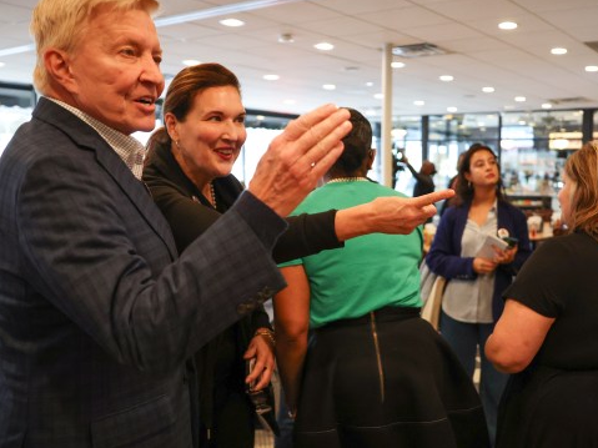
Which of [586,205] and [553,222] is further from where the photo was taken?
[553,222]

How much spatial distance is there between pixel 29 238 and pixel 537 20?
627 cm

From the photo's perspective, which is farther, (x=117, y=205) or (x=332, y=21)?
(x=332, y=21)

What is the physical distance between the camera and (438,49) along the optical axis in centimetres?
752

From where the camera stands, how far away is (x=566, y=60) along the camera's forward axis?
8.27 metres

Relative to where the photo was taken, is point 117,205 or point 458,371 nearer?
point 117,205

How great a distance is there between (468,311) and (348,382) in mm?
1496

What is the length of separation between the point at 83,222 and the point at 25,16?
6100 millimetres

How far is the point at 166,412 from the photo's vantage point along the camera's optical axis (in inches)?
38.8

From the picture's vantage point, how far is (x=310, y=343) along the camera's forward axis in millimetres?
1733

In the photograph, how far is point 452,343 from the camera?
10.1 ft

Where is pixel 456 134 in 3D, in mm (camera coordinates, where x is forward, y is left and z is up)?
(16068, -4090, 2337)

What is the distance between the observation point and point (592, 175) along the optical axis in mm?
1720

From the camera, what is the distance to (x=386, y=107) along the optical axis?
7471 millimetres

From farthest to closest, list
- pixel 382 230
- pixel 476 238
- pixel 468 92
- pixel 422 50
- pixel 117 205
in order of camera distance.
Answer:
pixel 468 92, pixel 422 50, pixel 476 238, pixel 382 230, pixel 117 205

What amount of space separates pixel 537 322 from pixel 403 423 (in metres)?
0.44

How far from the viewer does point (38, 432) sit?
0.93 m

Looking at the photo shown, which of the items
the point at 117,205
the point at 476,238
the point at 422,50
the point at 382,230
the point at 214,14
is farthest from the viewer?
the point at 422,50

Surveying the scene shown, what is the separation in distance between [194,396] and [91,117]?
0.53 meters

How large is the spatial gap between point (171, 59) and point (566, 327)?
7.72m

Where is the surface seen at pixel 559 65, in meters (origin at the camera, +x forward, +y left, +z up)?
(8.66, -3.67, 2.23)

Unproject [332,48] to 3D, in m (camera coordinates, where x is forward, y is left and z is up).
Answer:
(7.55, -0.41, 2.15)

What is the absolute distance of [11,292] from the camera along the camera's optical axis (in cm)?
91
